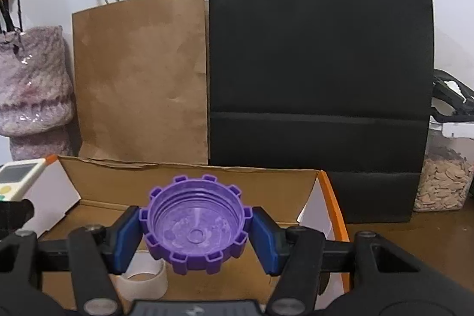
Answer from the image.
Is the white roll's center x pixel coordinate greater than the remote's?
yes
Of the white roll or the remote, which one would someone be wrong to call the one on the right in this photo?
the remote
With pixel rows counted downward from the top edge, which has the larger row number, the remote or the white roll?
the white roll
